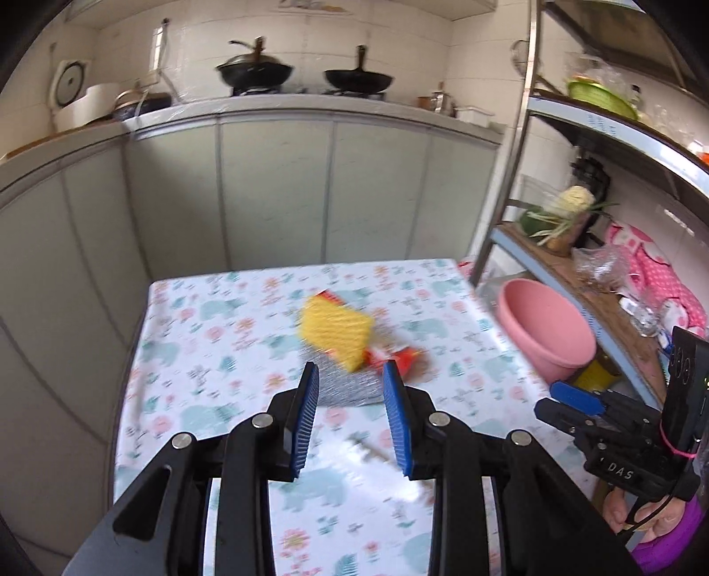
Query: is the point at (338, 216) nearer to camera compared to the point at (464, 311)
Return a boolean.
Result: False
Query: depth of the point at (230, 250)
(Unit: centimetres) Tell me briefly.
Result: Depth: 99.5 centimetres.
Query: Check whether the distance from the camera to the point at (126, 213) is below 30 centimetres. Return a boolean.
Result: False
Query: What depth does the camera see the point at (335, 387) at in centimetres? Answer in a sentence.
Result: The point at (335, 387) sits about 27.1 centimetres away.
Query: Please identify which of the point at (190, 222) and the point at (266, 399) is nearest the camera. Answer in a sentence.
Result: The closer one is the point at (266, 399).
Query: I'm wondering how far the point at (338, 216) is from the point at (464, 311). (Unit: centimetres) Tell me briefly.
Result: Roughly 77.1 centimetres in a straight line.
